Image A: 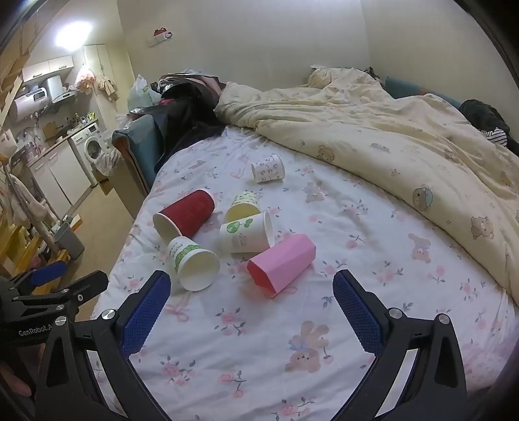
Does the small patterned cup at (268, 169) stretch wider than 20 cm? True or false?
False.
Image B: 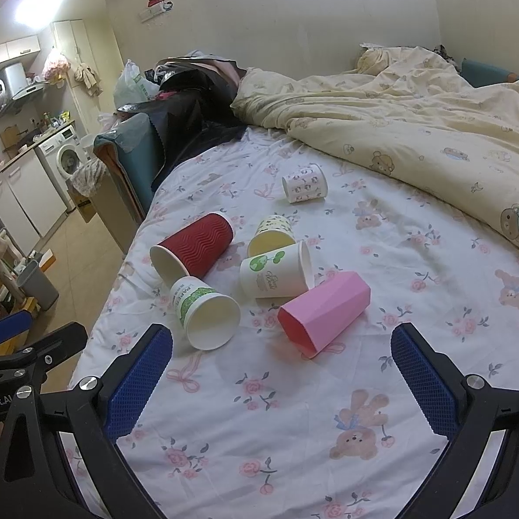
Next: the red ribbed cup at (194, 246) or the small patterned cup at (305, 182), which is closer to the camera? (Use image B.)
The red ribbed cup, I think.
